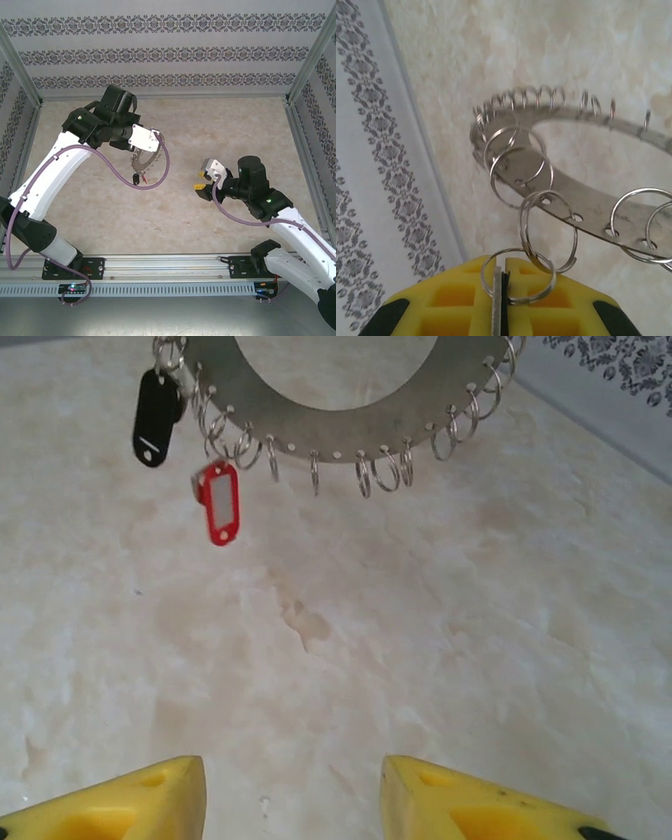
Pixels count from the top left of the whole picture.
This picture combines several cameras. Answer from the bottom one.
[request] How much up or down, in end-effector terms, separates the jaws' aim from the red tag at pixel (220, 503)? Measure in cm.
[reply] up by 1.2 cm
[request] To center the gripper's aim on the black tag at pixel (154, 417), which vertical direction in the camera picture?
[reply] up
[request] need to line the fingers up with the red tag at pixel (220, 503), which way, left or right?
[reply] left
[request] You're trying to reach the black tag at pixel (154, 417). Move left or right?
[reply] left
